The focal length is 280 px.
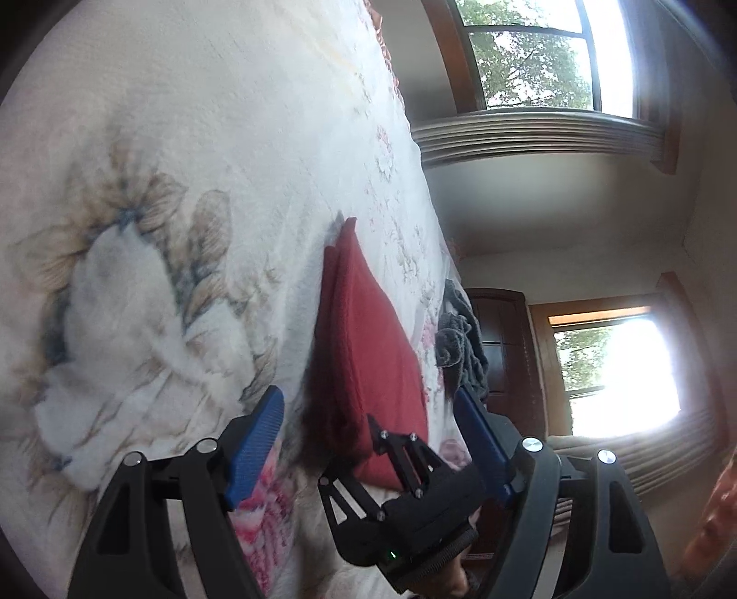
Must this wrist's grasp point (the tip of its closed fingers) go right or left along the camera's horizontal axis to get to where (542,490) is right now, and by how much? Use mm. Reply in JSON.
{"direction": "right", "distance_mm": 48}

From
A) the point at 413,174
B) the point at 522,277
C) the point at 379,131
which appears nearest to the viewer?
the point at 379,131

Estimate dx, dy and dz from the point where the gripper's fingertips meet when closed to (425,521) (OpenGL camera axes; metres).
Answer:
(0.035, -0.089, -0.002)

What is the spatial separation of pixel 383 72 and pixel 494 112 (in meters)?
0.93

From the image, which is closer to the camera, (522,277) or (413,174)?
(413,174)

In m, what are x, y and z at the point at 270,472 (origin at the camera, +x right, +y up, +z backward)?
(-0.062, -0.102, -0.154)

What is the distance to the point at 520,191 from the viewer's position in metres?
1.65

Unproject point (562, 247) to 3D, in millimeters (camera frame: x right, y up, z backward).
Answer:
(1713, 589, -1991)

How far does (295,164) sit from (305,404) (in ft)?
0.71

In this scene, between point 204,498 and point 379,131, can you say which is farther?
point 379,131

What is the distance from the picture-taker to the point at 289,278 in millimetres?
214

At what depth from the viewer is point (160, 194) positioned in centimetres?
9.9

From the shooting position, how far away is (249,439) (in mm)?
87

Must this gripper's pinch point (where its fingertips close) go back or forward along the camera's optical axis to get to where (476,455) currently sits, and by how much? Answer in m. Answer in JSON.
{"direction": "back", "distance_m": 0.039}

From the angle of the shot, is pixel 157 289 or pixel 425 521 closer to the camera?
pixel 157 289

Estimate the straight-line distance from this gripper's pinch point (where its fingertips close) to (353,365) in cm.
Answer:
10.3

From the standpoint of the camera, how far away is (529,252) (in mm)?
2093

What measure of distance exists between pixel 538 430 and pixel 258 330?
165.1cm

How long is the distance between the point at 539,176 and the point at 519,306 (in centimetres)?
94.8

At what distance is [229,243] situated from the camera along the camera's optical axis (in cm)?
14.9

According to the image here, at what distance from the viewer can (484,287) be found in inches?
73.70

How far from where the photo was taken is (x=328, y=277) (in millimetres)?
279

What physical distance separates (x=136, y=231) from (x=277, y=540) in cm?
20.3

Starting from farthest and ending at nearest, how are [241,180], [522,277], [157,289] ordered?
[522,277], [241,180], [157,289]

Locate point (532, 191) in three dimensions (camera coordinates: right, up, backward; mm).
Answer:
(1184, 879, -1626)

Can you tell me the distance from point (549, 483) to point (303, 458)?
7.12 inches

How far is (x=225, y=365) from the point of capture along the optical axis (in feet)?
0.45
